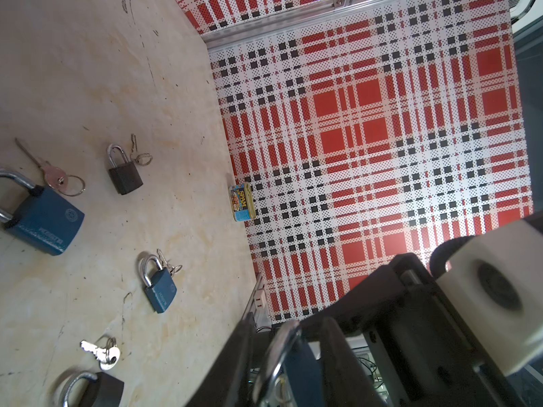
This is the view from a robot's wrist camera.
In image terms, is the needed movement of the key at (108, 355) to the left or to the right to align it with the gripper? right
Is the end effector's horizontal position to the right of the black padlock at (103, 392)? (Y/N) Y
